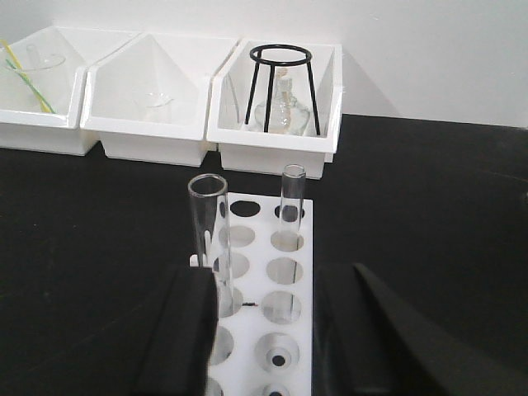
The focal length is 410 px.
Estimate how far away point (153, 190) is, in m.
0.487
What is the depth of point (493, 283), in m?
0.380
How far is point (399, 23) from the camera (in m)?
0.599
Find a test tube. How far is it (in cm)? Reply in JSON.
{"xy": [208, 187], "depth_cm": 20.1}
